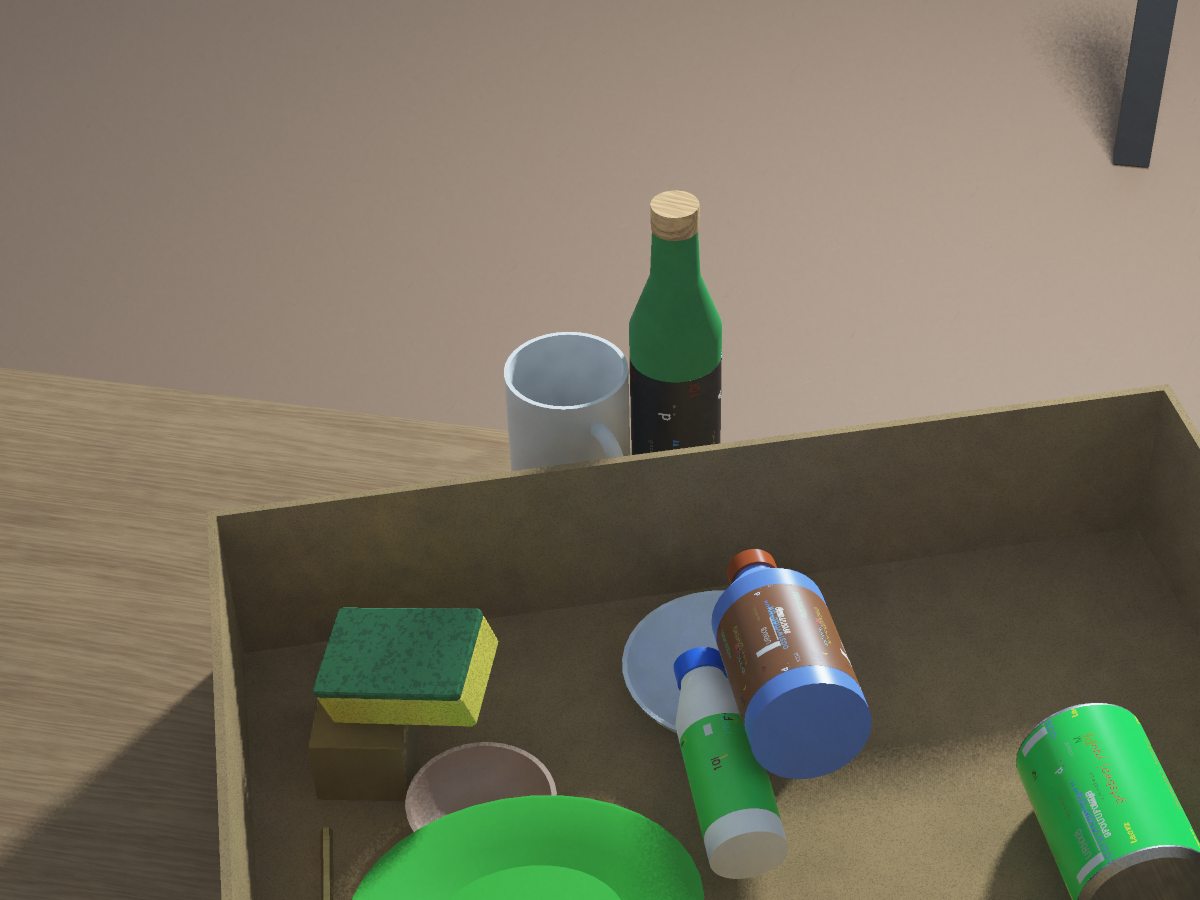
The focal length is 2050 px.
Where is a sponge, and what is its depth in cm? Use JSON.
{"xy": [406, 666], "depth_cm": 115.1}
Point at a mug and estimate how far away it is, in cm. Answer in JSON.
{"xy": [566, 383], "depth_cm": 138.2}
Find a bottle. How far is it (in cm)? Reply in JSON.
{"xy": [725, 772], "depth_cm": 112.4}
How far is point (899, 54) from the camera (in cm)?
346.9
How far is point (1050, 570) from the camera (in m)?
1.33
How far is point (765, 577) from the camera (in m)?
1.17
